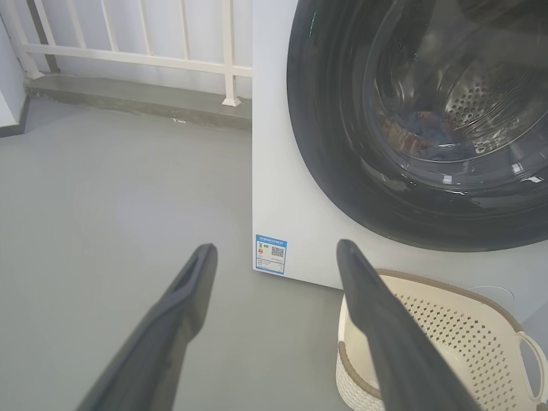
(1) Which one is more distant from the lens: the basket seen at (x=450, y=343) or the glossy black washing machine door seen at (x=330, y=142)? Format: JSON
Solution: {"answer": "basket"}
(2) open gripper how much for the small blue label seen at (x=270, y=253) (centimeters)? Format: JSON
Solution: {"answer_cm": 6.9}
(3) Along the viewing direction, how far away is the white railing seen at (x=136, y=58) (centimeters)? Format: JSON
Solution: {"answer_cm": 123.2}
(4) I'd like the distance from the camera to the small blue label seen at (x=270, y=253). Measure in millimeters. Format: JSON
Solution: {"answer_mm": 605}
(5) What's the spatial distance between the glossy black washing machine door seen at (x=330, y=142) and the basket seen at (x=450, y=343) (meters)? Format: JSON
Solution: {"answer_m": 0.477}
